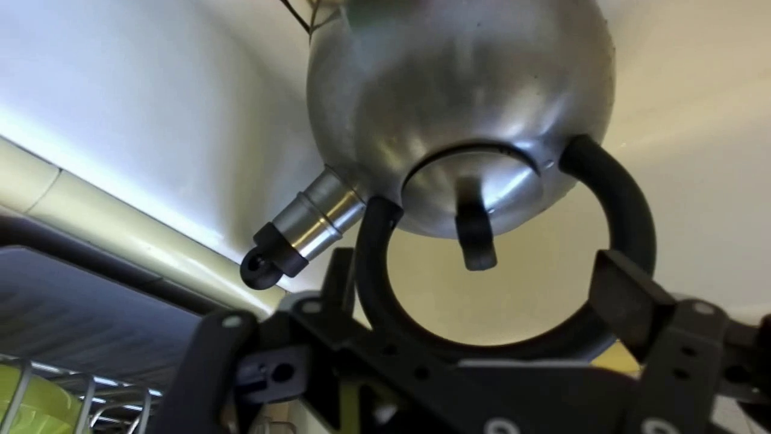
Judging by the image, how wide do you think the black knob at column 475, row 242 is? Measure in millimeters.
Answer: 17 millimeters
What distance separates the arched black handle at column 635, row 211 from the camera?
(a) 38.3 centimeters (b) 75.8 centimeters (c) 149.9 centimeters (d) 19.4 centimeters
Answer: (d)
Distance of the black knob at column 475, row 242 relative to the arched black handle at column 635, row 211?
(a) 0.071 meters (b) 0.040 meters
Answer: (a)
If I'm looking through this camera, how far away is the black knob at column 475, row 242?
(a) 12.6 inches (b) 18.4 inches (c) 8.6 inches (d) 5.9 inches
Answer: (c)
